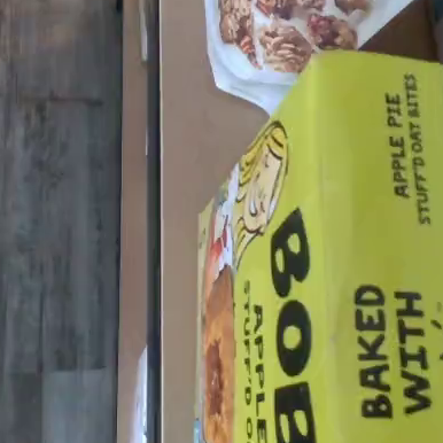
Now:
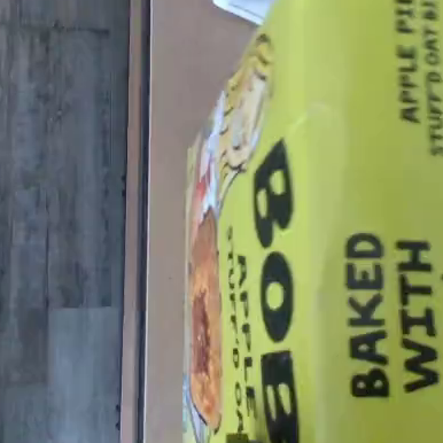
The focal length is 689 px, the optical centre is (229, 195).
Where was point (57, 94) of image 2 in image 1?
[53, 162]
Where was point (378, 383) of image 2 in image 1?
[383, 407]
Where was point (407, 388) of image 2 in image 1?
[406, 411]
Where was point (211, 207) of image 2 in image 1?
[228, 264]
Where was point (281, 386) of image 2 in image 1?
[296, 412]
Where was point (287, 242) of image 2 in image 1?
[304, 292]
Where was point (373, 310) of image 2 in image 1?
[378, 347]
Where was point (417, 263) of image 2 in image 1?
[411, 310]
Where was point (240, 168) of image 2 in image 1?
[258, 231]
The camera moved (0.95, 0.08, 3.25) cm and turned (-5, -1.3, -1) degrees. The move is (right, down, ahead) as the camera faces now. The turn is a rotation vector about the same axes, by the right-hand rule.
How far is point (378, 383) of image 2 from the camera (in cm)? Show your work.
Match in image 1: (383, 407)
Lens distortion: small
Corrected for the turn = (383, 407) rotated by (5, 1.3, 1) degrees = (393, 346)
Shift in y = 346 - 383 = -37 px
Pixels from centre = 346 - 195 = 151 px
Depth = (focal length × move down - pixels from centre × move ahead) / shift = (689 × 0.08 - 151 × 3.25) / (-37) = (55.12 - 490.75) / (-37) = -435.63 / (-37) = 11.8 cm
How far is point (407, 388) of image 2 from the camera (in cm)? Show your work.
Match in image 1: (406, 411)
Lens distortion: small
Corrected for the turn = (406, 411) rotated by (5, 1.3, 1) degrees = (415, 351)
Shift in y = 351 - 388 = -37 px
Pixels from centre = 351 - 195 = 156 px
Depth = (focal length × move down - pixels from centre × move ahead) / shift = (689 × 0.08 - 156 × 3.25) / (-37) = (55.12 - 507) / (-37) = -451.88 / (-37) = 12.2 cm
